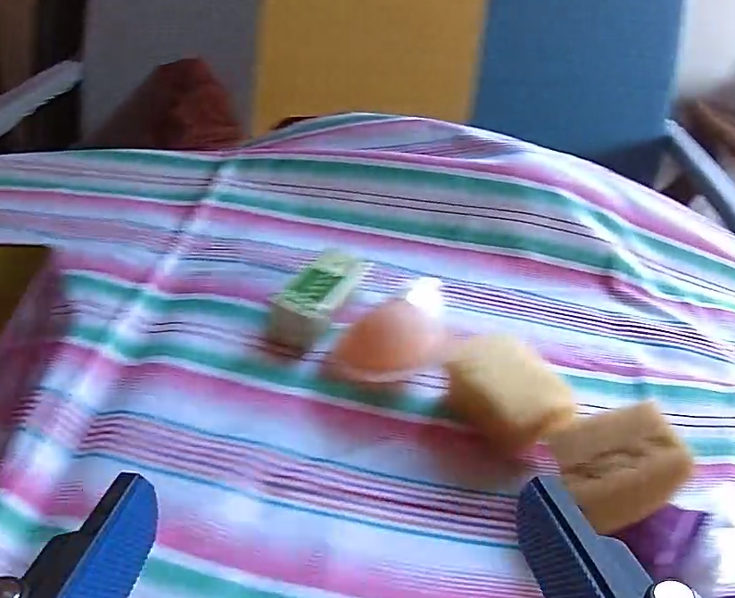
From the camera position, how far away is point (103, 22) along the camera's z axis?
894 millimetres

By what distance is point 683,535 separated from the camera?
0.23m

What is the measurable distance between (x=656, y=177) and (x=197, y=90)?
2.789 feet

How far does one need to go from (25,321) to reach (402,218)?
0.30 metres

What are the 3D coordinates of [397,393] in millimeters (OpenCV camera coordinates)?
(18, 56, 324)

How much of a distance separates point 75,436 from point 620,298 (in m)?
0.41

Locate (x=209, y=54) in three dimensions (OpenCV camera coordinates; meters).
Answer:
(-0.283, -0.451, 0.906)

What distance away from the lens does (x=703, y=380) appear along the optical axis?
359 millimetres

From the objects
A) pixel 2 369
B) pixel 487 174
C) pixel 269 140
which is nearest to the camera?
pixel 2 369

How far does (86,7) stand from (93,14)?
0.03 metres

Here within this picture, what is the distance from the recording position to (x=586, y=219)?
0.45 m

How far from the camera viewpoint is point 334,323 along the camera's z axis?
1.188 ft

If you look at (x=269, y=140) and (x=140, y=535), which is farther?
(x=269, y=140)

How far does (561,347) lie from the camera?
0.37 meters

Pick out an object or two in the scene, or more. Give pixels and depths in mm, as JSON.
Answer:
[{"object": "sponge blocks", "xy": [615, 451], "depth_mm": 241}, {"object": "striped tablecloth", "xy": [341, 597], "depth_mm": 219}]

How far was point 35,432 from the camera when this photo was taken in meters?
0.26

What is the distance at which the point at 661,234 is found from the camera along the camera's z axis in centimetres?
47.3

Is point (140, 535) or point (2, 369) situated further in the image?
point (2, 369)
